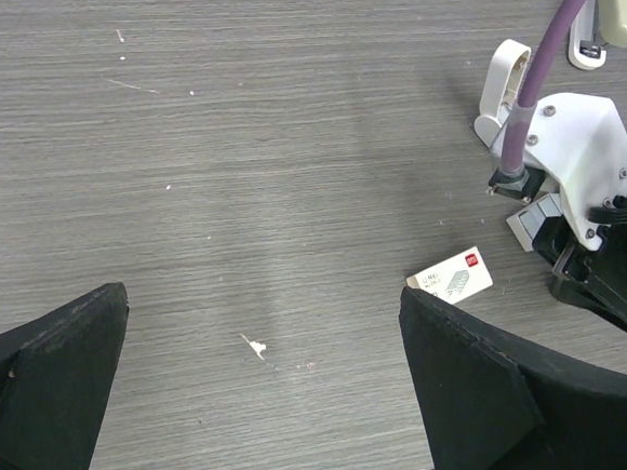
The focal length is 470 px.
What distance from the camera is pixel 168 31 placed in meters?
0.337

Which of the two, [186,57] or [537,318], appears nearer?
[186,57]

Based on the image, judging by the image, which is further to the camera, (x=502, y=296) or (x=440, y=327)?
(x=502, y=296)

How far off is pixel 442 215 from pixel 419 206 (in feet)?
0.063

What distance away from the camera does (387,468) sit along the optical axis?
1.081ft

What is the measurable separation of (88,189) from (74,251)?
43mm

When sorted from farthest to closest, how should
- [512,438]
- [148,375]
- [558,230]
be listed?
[148,375]
[558,230]
[512,438]

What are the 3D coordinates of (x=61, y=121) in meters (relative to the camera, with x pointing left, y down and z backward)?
(0.176, -0.079, -0.310)

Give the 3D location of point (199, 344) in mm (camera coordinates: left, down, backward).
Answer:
(78, 74, -311)

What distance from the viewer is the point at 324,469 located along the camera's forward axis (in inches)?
12.58

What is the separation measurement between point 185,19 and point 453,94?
8.54 inches

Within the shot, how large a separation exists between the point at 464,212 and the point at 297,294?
0.477 feet

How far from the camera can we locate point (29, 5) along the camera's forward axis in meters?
0.316

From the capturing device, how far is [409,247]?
35.6cm

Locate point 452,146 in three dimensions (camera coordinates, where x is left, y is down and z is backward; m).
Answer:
(-0.108, -0.069, -0.377)

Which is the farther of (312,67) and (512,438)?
(312,67)

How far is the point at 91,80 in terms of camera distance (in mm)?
319

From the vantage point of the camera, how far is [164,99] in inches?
12.96

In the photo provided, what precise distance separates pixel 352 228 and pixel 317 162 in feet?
0.182

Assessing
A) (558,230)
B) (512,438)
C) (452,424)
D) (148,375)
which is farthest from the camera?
(148,375)

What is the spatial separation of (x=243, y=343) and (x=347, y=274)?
8.9cm

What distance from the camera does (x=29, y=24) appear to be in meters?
0.314

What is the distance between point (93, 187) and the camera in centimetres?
30.9
